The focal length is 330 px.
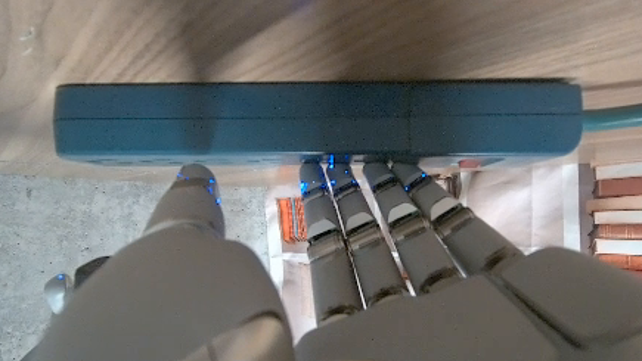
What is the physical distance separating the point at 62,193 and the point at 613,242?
102.1 cm

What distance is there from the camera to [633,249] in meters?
0.381

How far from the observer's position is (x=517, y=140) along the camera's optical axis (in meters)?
0.137

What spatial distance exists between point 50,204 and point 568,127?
93.3 centimetres

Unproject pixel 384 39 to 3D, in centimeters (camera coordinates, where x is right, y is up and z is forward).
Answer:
(2.3, 4.6, 12.1)

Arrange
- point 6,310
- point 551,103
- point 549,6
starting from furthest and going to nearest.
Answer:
point 6,310 → point 551,103 → point 549,6

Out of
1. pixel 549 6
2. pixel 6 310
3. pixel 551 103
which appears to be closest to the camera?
pixel 549 6

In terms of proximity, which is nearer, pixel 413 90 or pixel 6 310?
pixel 413 90

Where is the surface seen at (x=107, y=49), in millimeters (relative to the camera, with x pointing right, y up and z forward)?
(-84, 47, 142)

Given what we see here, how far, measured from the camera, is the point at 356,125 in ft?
0.468

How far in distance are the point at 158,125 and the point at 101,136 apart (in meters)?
0.026

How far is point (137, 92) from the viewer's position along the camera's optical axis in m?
0.153

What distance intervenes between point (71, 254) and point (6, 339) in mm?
183

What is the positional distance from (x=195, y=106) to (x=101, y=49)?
0.127 ft

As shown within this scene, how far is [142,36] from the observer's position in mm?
129

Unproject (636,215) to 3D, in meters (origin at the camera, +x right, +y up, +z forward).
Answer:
(0.400, -0.041, 0.385)

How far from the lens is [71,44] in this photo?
140 millimetres

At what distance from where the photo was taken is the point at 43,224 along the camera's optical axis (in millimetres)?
748

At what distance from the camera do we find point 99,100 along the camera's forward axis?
0.154 m

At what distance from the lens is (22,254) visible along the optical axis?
28.62 inches

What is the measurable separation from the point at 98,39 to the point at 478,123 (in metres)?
0.153

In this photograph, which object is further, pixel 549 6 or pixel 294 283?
pixel 294 283

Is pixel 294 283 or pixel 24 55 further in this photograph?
pixel 294 283
